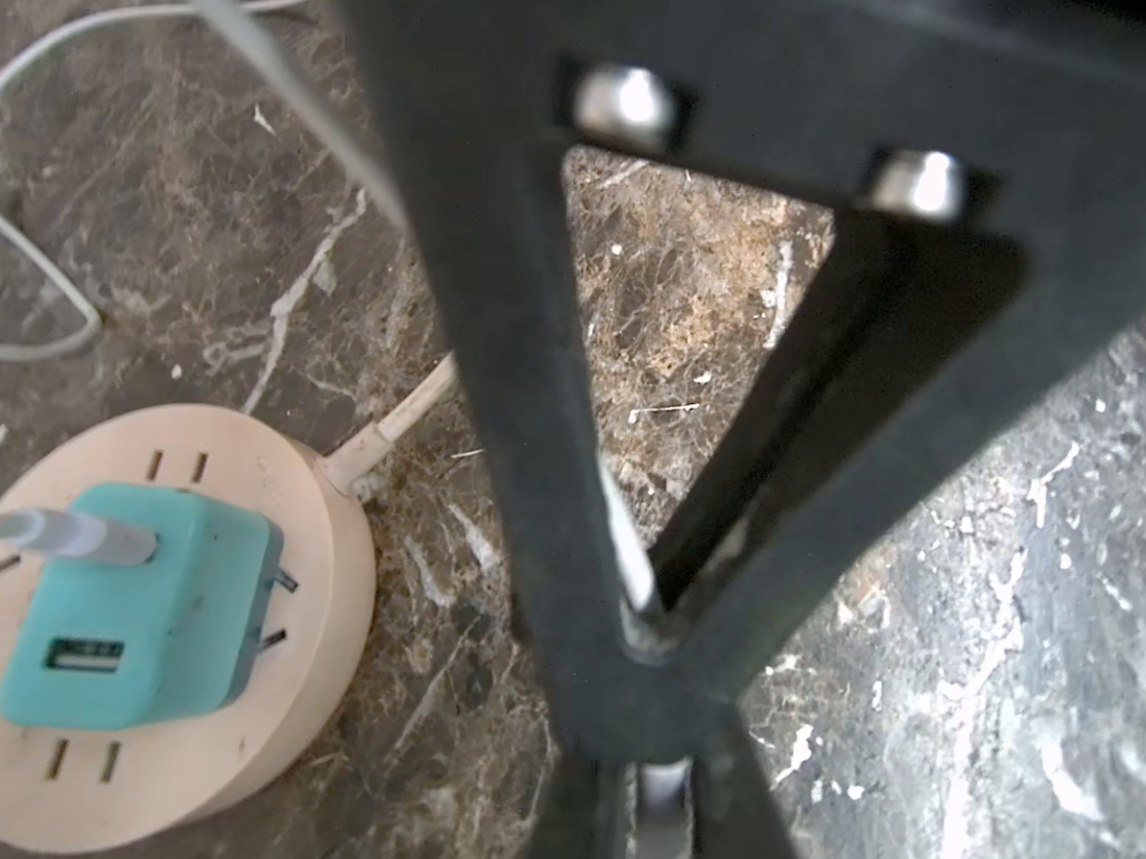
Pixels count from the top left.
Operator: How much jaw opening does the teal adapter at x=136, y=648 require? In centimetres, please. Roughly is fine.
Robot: about 5cm
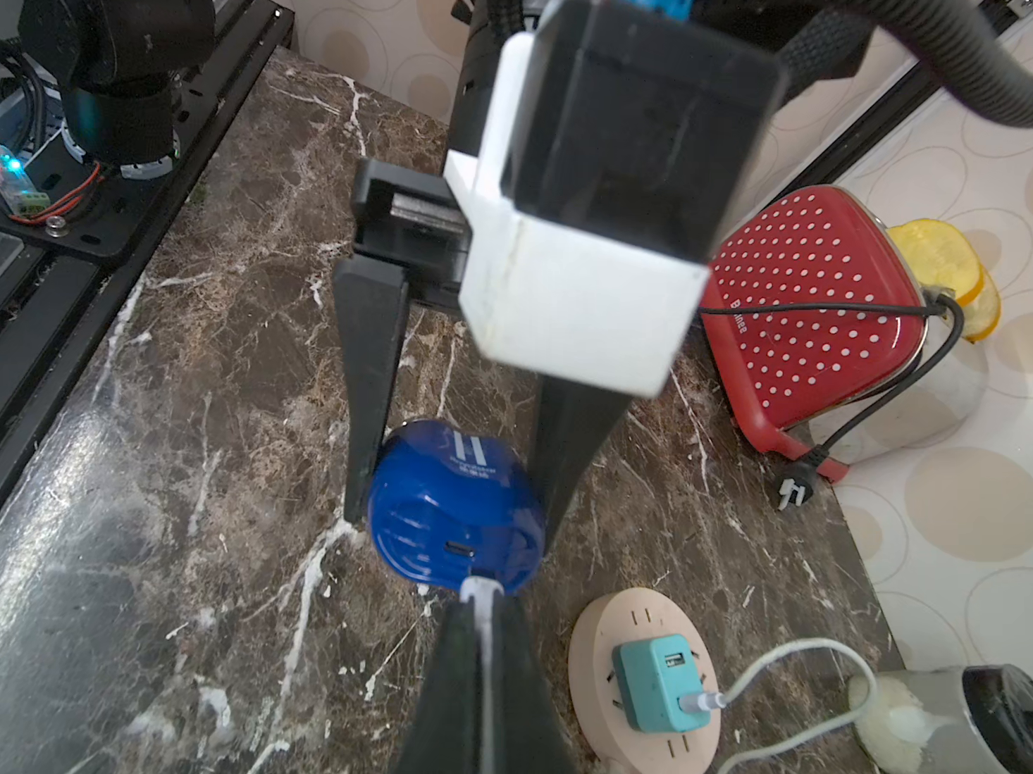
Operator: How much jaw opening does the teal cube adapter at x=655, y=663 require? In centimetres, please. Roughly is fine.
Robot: about 5cm
